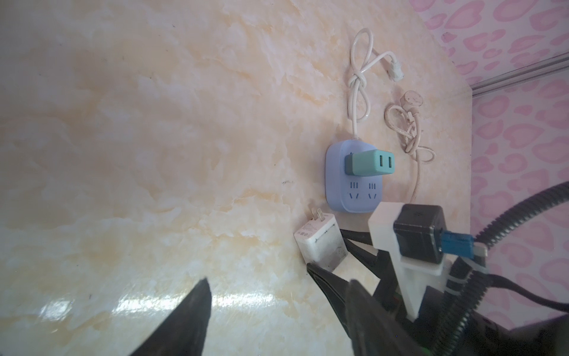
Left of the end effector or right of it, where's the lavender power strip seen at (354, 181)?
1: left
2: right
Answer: 2
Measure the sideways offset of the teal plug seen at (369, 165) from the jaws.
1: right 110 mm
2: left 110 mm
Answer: 1
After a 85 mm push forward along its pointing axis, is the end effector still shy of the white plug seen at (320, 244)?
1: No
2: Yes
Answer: 2
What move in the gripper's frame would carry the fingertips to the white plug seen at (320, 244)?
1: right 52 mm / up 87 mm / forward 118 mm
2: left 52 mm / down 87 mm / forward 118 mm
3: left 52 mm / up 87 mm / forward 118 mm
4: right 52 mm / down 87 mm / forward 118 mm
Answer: 4
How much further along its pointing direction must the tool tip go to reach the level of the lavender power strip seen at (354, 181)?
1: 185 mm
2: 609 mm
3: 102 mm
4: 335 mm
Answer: 1
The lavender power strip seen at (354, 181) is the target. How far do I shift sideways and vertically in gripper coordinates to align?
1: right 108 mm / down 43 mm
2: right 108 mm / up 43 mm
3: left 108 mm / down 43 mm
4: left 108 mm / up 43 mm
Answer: 1
